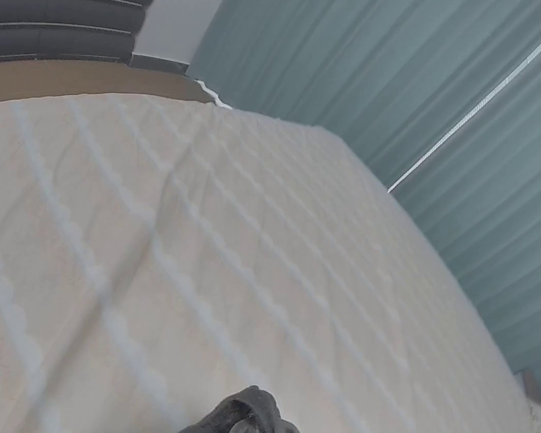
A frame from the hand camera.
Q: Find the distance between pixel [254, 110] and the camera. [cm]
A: 183.9
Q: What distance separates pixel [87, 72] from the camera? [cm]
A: 135.3
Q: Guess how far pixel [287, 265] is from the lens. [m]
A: 0.361
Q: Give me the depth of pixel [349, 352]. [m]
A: 0.313
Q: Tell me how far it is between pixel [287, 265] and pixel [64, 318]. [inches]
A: 10.6
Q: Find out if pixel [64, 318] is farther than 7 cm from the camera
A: yes
